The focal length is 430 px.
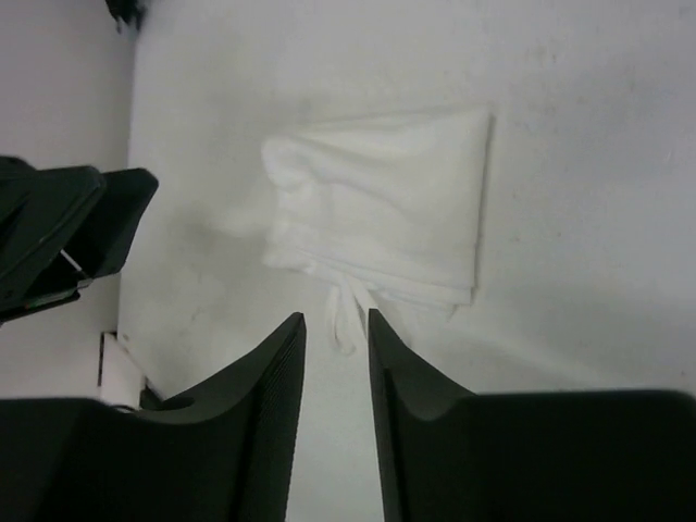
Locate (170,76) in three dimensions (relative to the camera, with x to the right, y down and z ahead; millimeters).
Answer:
(-221, -231, 520)

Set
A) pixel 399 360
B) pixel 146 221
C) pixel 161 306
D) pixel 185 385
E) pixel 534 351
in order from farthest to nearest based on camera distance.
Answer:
pixel 146 221, pixel 161 306, pixel 185 385, pixel 534 351, pixel 399 360

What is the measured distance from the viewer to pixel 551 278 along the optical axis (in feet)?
0.616

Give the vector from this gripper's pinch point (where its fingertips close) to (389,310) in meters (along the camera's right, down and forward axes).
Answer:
(0.029, 0.008, 0.107)

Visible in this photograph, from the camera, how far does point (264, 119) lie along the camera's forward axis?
360 millimetres

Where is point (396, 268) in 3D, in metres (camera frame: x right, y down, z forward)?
(0.027, 0.002, 0.252)

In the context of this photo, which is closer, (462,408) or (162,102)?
(462,408)

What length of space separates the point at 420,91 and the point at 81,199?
188 millimetres

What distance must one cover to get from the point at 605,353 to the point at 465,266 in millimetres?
73

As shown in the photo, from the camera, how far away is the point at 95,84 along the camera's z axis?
65.5 cm

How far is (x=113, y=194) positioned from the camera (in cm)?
24.6

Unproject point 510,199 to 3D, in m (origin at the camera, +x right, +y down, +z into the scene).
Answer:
(0.076, -0.031, 0.202)

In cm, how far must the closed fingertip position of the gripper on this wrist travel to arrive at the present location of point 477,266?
9.7

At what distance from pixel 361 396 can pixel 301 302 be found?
84 mm

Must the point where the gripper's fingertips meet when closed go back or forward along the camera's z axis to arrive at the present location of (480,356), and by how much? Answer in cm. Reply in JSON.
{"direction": "forward", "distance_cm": 6.4}

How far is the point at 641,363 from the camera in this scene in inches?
6.40

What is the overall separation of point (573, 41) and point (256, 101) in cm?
26.4

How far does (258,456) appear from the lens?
75 mm

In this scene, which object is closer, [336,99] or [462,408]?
[462,408]

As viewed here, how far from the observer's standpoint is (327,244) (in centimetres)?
29.8

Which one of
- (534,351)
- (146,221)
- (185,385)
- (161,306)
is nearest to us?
(534,351)

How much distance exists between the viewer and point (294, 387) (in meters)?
0.115

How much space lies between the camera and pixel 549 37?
189 millimetres

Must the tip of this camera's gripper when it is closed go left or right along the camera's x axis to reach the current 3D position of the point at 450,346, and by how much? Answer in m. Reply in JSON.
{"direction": "right", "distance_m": 0.058}

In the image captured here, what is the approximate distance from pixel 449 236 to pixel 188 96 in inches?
15.17

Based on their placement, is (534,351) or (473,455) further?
(534,351)

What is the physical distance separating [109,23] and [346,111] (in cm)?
59.4
